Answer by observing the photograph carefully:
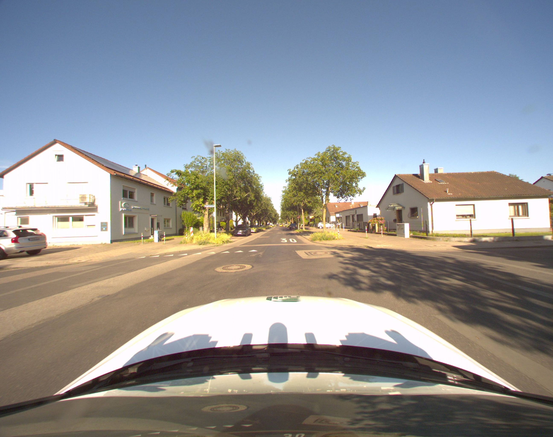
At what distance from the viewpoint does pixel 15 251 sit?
460 inches

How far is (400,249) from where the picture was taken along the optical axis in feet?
34.8

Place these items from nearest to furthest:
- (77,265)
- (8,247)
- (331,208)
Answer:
(77,265) < (8,247) < (331,208)

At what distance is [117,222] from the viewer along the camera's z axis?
18759mm

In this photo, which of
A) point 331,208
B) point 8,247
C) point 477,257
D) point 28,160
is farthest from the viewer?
point 331,208

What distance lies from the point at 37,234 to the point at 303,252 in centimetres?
1619

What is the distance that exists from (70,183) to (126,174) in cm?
420

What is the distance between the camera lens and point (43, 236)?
1293 cm

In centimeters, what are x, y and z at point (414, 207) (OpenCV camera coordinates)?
(1255, -91, 1934)

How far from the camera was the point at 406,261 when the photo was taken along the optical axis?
7.17 metres

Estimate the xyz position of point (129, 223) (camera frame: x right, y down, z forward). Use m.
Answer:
(-16.15, 0.63, 22.09)

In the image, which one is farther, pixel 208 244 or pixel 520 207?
pixel 520 207

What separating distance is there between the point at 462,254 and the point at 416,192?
12401 millimetres

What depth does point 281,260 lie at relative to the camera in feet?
27.4

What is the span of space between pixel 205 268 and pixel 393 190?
22.3 metres

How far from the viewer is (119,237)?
62.3 feet

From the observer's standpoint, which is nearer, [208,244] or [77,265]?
[77,265]

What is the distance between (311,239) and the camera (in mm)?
18050

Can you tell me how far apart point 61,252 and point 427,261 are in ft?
69.0

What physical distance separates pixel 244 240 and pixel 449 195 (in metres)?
18.1

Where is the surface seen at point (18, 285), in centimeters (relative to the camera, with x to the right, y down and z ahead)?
(-756, 195, 596)

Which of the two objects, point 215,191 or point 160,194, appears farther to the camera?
point 160,194

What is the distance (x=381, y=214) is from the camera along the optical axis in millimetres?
25839
